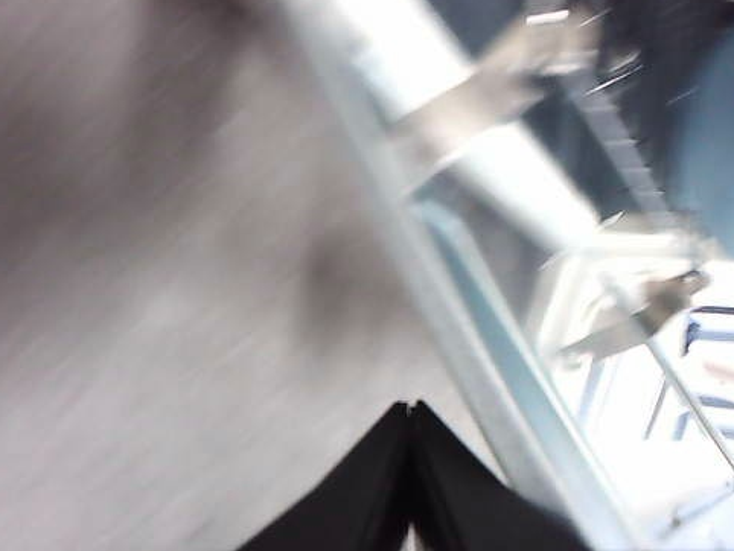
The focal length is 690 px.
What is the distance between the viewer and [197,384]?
0.204 meters

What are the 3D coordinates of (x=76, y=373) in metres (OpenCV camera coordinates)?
(-0.070, 0.024, 0.172)

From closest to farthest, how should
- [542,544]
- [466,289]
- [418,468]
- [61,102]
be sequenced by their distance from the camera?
1. [542,544]
2. [418,468]
3. [466,289]
4. [61,102]

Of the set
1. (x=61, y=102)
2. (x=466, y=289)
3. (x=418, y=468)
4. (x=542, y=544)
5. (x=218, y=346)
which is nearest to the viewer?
(x=542, y=544)

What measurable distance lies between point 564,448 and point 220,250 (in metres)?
0.120

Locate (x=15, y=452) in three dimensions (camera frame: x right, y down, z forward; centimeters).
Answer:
(-7.8, 4.0, 16.0)

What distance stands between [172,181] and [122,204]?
17 mm

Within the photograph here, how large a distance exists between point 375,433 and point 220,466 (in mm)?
113

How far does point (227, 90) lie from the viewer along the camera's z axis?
209 millimetres

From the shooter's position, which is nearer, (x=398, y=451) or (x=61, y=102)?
(x=398, y=451)

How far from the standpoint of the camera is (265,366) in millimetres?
228

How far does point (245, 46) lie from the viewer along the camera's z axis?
0.705ft

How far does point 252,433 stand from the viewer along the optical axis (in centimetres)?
22.4

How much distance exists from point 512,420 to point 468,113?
0.121 metres

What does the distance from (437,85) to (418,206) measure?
6.8cm

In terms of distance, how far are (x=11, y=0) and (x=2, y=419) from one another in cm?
9.1

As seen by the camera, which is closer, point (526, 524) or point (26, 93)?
point (526, 524)

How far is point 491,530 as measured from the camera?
8.3 cm

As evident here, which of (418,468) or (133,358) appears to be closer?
(418,468)

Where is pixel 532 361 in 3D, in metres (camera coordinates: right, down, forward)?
(0.036, 0.019, 0.148)

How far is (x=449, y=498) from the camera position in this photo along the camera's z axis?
0.299 ft

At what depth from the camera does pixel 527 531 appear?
0.082 metres

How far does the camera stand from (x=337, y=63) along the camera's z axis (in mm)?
193
